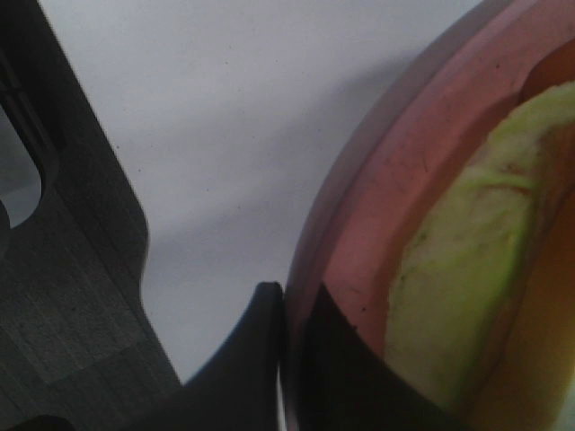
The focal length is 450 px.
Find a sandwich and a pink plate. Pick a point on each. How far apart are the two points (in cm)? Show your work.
Sandwich: at (467, 269), depth ≈ 13.0 cm
Pink plate: at (360, 225), depth ≈ 12.6 cm
Offset in the image plane ≈ 3.4 cm
Depth offset = 13.0 − 12.6 = 0.4 cm
Total distance = √(offset in the image plane² + depth offset²) = √(3.4² + 0.4²) = 3.4 cm
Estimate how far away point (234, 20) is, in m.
0.234
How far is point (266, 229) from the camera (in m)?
0.275
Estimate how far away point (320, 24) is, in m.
0.246
